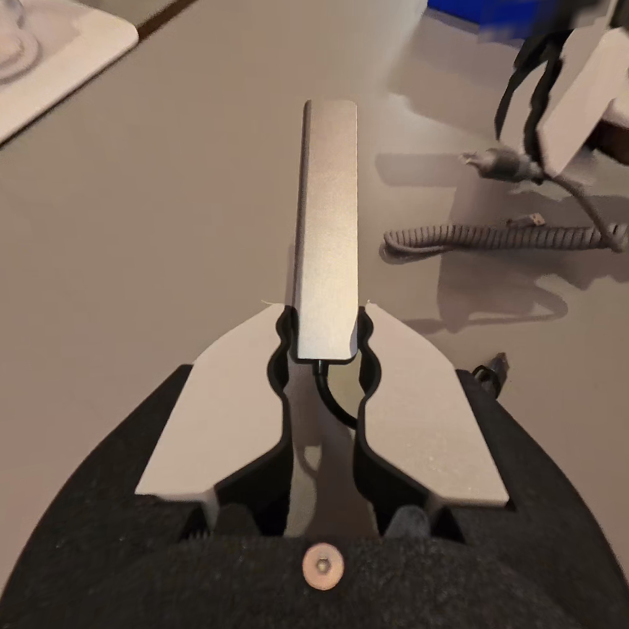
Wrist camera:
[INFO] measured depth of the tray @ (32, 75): 0.315 meters.
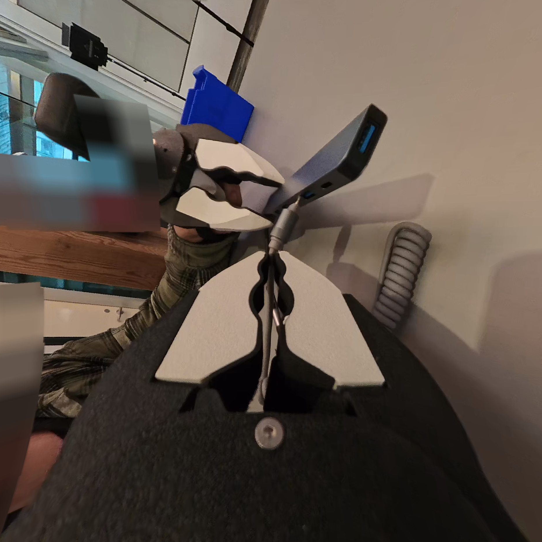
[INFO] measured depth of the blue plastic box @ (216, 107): 0.416 meters.
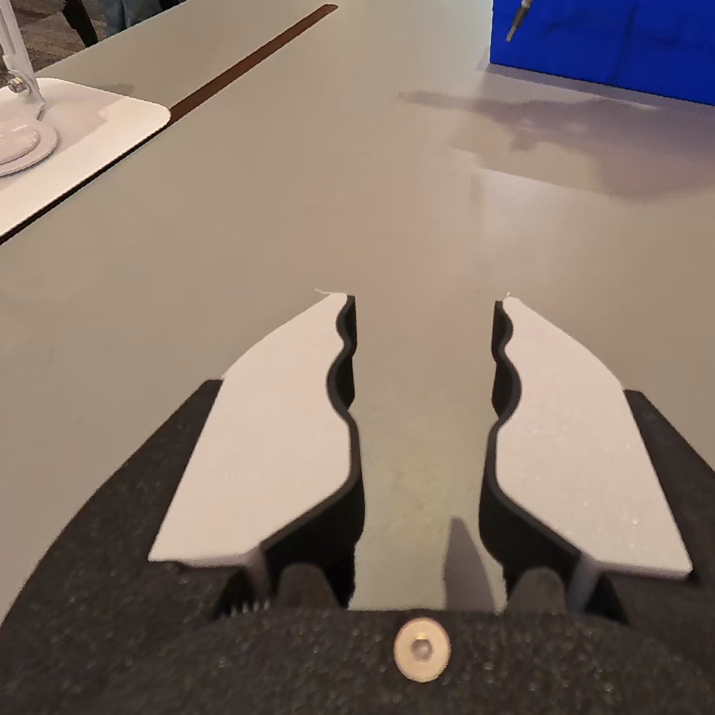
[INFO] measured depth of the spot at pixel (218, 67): 0.488 meters.
